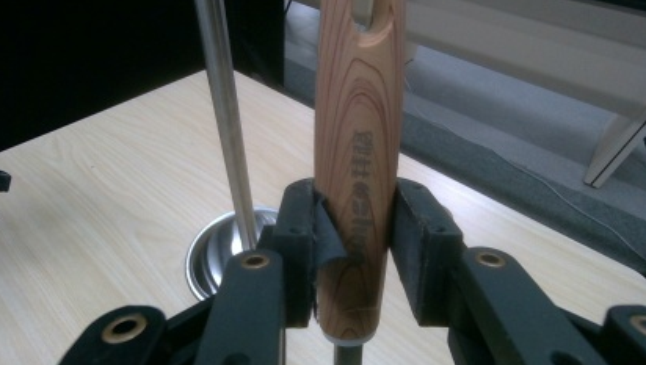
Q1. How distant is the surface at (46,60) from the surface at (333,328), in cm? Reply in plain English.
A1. The 3D distance between the surface at (333,328) and the surface at (46,60) comes to 141.7 cm.

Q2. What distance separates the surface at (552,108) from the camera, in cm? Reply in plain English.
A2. Seen from the camera, the surface at (552,108) lies at a depth of 203.3 cm.

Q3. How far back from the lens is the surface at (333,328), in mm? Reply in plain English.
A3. The distance between the lens and the surface at (333,328) is 109 mm.

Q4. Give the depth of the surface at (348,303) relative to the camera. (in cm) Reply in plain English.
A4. Along the camera's viewing axis, the surface at (348,303) is 10.2 cm out.

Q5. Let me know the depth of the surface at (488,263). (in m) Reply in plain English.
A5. The distance from the camera to the surface at (488,263) is 0.070 m.

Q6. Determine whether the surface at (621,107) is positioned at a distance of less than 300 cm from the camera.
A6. Yes

